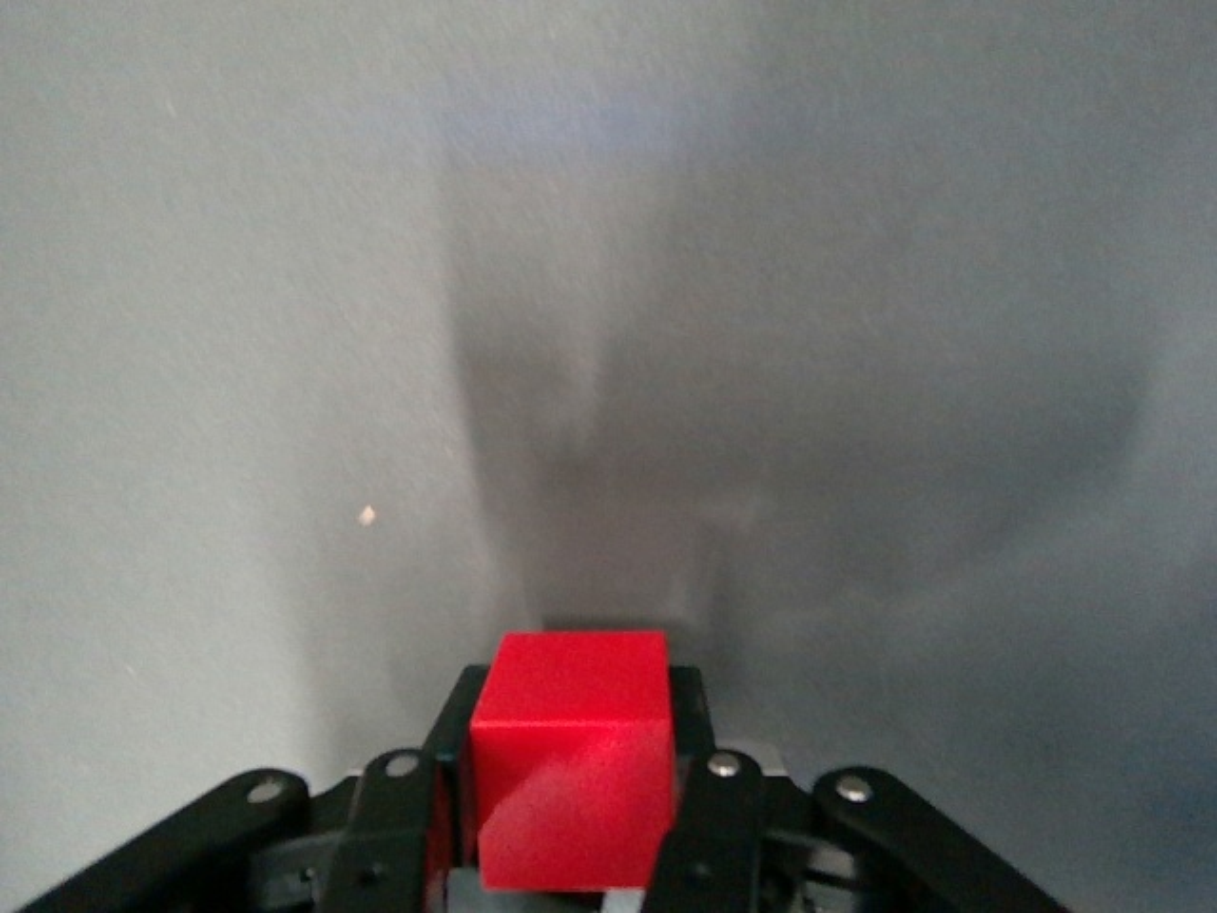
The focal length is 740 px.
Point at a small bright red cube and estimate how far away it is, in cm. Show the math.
Pixel: (571, 756)
Endpoints: (470, 761), (674, 761)
Size in the image = 674 − 470 = 204 px
Physical size ≈ 3.5 cm
Distance from the camera = focal length × physical size / size in the image = 740 × 3.5 / 204 = 12.7 cm
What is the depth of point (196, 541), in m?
0.179
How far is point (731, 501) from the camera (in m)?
0.159
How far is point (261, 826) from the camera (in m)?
0.103
